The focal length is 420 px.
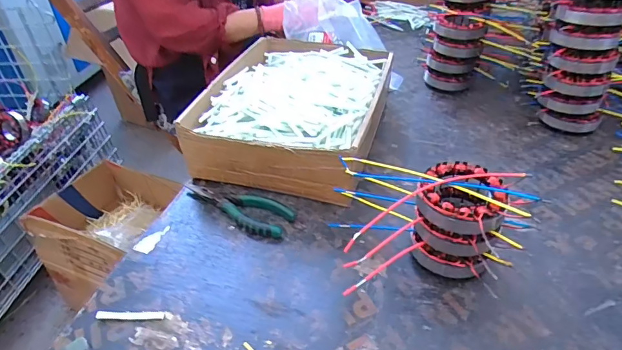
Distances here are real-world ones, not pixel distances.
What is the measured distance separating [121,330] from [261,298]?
139 millimetres

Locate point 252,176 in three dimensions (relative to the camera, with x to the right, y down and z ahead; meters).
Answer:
(-0.077, 0.002, 0.556)

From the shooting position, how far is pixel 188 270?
468mm

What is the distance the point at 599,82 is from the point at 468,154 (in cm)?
20.8

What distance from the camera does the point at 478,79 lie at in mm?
814

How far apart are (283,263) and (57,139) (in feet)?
3.069

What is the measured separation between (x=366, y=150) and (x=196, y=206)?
25.3cm

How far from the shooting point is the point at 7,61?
3.976 ft

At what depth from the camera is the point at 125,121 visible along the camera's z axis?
1.787 m

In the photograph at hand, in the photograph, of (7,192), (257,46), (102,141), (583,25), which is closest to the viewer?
(583,25)

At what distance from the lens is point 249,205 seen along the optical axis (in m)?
0.540

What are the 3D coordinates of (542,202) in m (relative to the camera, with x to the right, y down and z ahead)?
(0.298, 0.035, 0.543)

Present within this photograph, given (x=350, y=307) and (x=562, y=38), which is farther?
(x=562, y=38)

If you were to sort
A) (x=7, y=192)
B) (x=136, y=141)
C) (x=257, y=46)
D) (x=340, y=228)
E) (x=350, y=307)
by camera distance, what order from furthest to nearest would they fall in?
1. (x=136, y=141)
2. (x=7, y=192)
3. (x=257, y=46)
4. (x=340, y=228)
5. (x=350, y=307)

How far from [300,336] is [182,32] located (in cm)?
74.6

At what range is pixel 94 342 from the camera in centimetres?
40.4

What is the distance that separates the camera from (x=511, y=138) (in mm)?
664

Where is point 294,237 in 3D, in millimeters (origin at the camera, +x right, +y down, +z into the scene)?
(-19, 75, 501)

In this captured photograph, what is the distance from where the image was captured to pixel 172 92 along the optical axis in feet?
3.286

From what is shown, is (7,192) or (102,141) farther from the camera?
(102,141)

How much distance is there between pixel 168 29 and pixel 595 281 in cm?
87.1

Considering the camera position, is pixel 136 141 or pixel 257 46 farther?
pixel 136 141

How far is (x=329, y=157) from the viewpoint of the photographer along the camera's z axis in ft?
1.670
